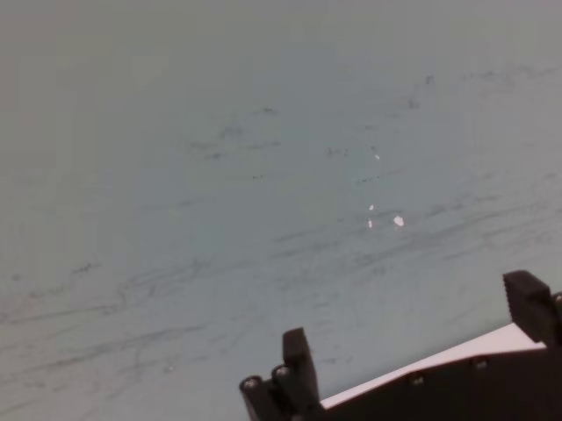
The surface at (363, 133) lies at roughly 435 mm from the camera.
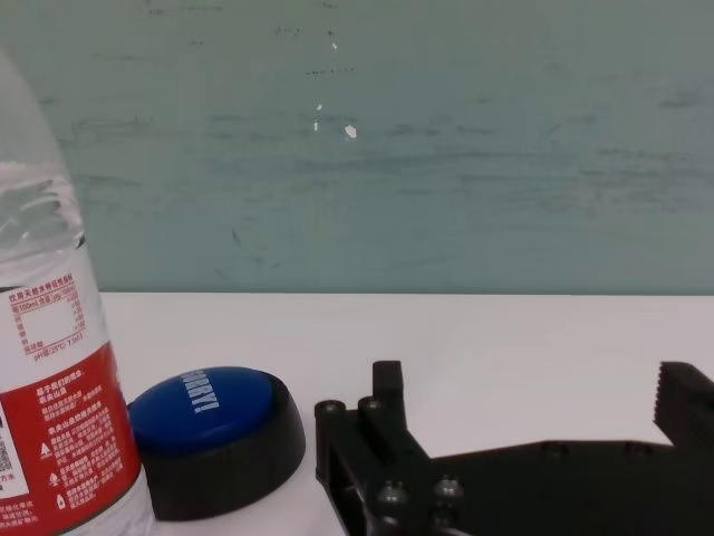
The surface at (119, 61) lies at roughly 513 mm from the camera.
